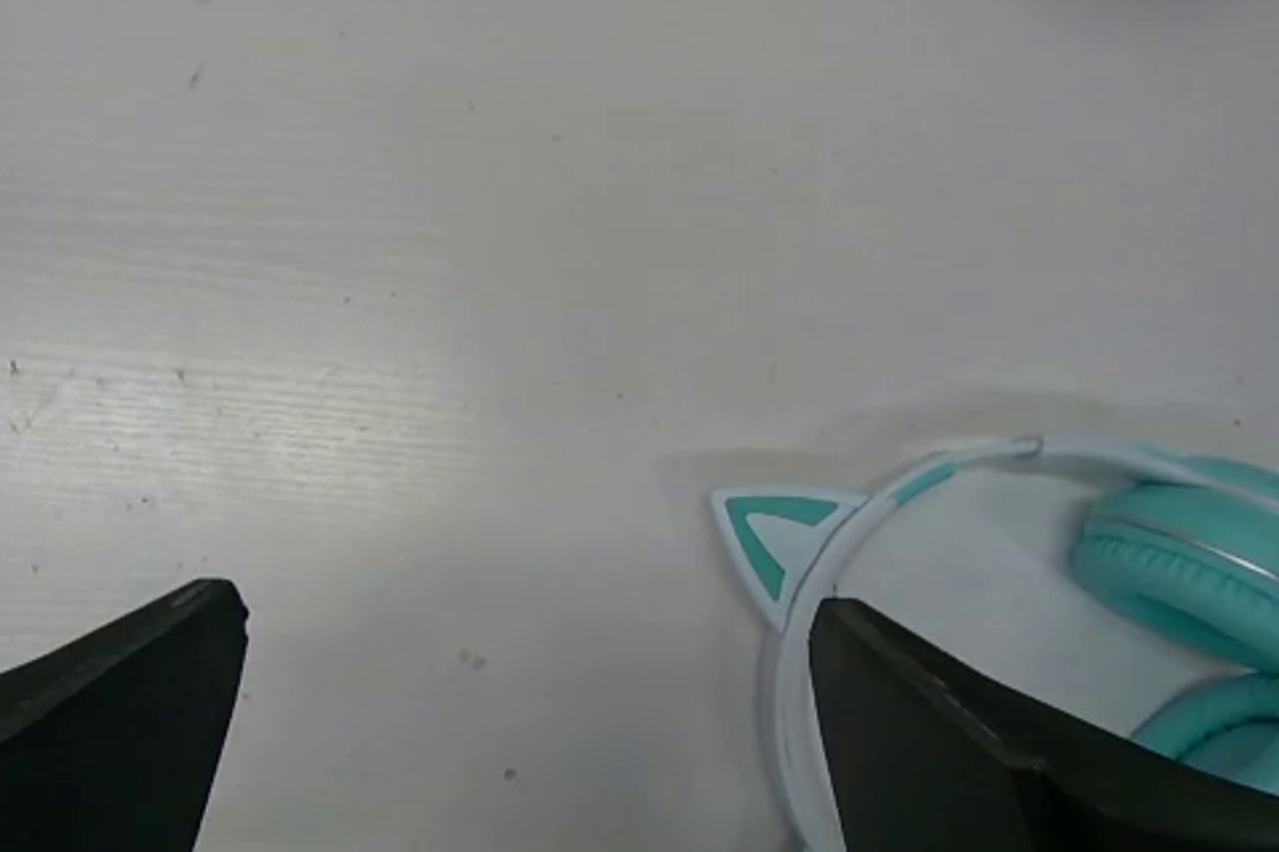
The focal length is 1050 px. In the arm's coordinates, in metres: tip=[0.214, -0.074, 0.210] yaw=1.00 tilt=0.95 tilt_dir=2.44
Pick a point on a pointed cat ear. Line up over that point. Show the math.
Pointed cat ear: pixel (773, 530)
Going straight down, the gripper lands at: (445, 576)
Offset right in the picture: about 0.104 m
Offset up in the picture: about 0.016 m
Picture right, in the arm's axes = (cos(yaw), sin(yaw)) = (cos(1.00), sin(1.00)) = (0.540, 0.841)
Picture up, in the arm's axes = (-sin(yaw), cos(yaw)) = (-0.841, 0.540)
Move = offset right * picture right + offset up * picture up = 0.104 * (0.540, 0.841) + 0.016 * (-0.841, 0.540) = (0.043, 0.096) m
New position = tip + move = (0.214, -0.074) + (0.043, 0.096) = (0.257, 0.022) m
Distance to move = sqrt(0.043^2 + 0.096^2) = 0.105 m
Lined up to begin with (within 0.02 m)? 0.105 >= 0.02, so no
